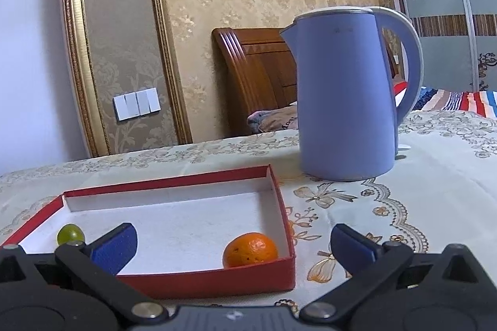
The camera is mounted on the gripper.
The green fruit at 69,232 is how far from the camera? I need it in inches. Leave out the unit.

12

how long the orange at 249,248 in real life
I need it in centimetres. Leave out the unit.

4

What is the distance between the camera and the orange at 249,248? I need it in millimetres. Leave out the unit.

214

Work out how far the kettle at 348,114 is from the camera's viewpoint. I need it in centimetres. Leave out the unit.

37

